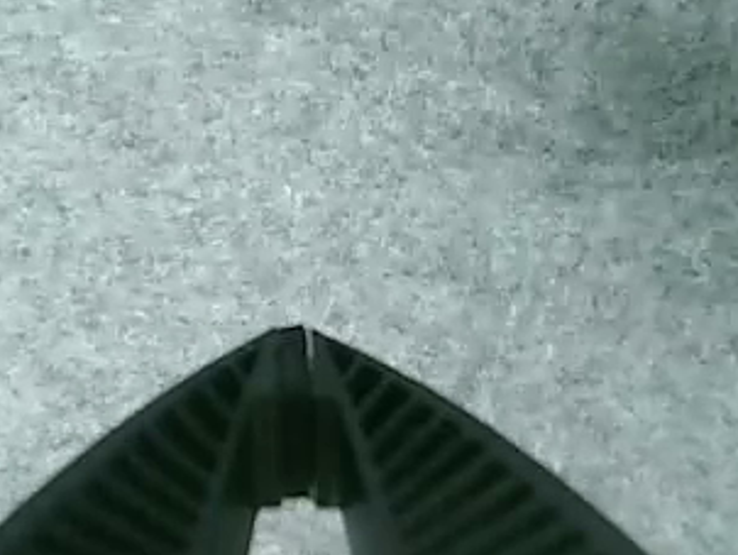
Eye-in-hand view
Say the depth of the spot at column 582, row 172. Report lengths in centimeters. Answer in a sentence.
The depth is 20.1 centimeters.
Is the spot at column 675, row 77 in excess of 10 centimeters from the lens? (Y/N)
Y.
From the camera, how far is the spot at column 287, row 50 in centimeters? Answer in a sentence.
It's 20.3 centimeters away.
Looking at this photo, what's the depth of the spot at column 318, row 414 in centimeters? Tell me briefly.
Roughly 12.3 centimeters.
